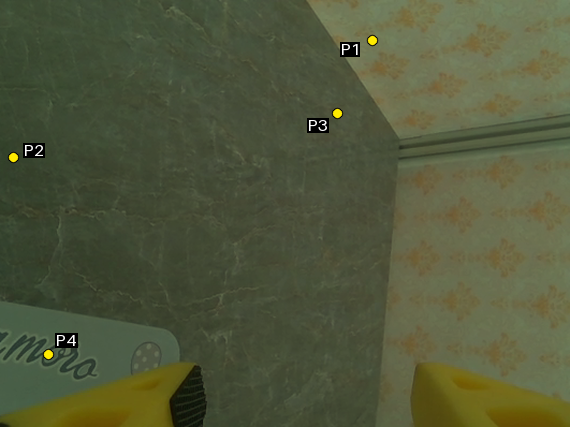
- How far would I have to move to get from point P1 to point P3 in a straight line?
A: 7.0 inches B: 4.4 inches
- B
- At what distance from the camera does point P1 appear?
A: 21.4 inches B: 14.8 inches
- A
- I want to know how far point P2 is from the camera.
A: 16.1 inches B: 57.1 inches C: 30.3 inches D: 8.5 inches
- D
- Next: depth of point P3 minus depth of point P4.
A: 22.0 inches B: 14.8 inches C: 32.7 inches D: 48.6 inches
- B
